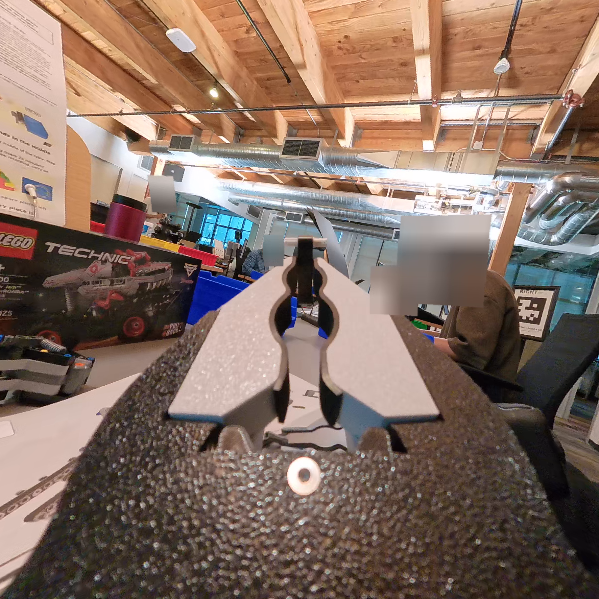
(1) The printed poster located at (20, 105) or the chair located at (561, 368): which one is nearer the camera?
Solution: printed poster
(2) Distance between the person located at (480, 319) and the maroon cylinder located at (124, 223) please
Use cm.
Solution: 108
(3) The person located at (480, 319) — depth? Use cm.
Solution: 95
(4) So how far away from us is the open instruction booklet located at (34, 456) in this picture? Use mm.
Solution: 178
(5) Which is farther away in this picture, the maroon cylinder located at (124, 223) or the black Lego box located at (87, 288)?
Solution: maroon cylinder
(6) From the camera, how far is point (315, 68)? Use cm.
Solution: 294
